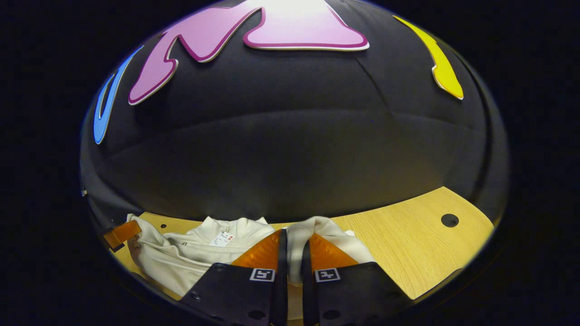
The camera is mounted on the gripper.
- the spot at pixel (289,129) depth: 0.170 metres
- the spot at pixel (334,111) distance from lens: 0.159 metres
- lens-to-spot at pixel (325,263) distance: 0.075 metres
